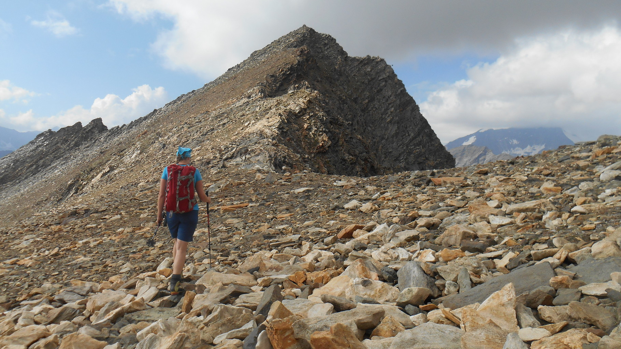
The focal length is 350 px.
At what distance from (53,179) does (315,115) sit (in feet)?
88.0

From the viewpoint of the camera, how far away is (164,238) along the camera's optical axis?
7867mm

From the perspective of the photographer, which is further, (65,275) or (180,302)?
(65,275)

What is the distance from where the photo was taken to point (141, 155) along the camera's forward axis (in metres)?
23.0

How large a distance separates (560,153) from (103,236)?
1307 cm

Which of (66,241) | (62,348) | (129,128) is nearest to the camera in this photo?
(62,348)

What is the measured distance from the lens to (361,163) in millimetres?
22344

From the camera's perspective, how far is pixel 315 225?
299 inches

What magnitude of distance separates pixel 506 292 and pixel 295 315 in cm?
177

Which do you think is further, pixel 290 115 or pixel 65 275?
pixel 290 115

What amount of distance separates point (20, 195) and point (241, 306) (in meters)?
36.6

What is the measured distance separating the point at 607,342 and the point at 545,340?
32 cm

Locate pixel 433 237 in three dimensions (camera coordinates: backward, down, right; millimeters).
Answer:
(-5629, 1022, 1997)

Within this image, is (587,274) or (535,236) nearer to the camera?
(587,274)

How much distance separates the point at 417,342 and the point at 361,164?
2018 cm

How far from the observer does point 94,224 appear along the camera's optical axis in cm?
962

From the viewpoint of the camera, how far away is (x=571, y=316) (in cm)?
261

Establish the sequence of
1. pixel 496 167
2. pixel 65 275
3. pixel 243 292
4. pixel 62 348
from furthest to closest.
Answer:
1. pixel 496 167
2. pixel 65 275
3. pixel 243 292
4. pixel 62 348

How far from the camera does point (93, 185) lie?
22891 mm

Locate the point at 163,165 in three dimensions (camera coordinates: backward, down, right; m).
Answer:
(-17.53, -0.43, -7.45)

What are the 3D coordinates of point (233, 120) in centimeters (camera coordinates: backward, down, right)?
(-1989, -310, -441)

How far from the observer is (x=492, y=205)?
21.4ft

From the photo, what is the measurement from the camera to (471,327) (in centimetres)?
267
